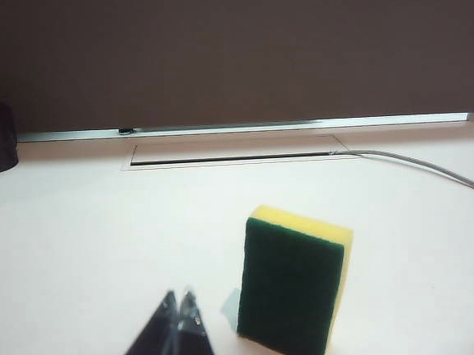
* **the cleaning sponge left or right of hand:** right
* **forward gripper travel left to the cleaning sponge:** 5 inches
